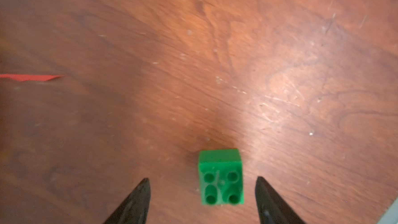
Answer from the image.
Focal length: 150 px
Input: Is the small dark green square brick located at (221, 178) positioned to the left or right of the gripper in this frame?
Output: Right.
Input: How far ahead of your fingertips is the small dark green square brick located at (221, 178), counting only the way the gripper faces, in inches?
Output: 0.3 in.
